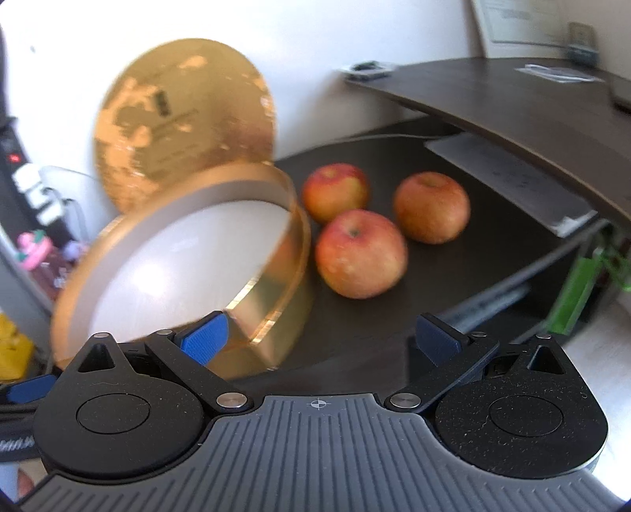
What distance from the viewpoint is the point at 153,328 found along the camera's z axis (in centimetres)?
30.1

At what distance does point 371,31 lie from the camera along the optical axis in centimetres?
48.0

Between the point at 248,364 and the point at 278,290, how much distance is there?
0.236ft

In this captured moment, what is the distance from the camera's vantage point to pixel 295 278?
26.1 centimetres

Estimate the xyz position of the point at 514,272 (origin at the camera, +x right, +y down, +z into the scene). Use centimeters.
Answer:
(19.4, 2.3, 25.2)

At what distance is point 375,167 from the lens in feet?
1.558

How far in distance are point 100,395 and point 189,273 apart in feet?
1.114

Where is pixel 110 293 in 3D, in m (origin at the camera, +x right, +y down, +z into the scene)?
(-0.340, 0.070, 0.380)

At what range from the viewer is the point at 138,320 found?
31.8cm

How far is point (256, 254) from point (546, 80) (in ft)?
1.728

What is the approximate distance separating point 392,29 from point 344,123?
0.246 meters

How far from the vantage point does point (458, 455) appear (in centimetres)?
3.9

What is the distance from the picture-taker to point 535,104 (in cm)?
23.5

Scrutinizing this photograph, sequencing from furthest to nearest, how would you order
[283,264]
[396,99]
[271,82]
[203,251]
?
[271,82] > [203,251] > [396,99] > [283,264]

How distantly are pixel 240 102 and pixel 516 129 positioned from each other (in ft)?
1.344

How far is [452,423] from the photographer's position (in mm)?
48

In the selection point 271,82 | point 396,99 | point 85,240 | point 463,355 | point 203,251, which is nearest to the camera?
point 463,355

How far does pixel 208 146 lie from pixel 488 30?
67.8cm

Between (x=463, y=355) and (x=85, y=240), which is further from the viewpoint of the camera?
(x=85, y=240)

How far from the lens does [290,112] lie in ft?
1.834

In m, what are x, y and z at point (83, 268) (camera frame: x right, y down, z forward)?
(-0.378, 0.029, 0.350)

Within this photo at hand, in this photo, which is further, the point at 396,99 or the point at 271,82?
the point at 271,82
